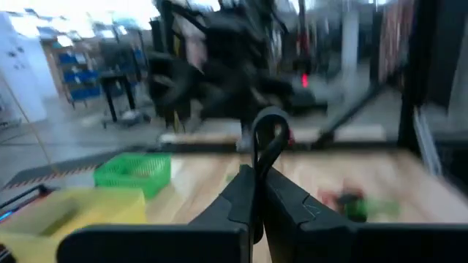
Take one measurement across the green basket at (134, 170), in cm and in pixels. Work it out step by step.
Real span ≈ 16.4 cm
Edge pixels: (93, 174), (169, 176)
Span in pixels = √((169 − 93)² + (176 − 174)²) = 76 px
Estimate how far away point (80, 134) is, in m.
4.16
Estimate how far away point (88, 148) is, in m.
3.41
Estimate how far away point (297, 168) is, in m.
0.57
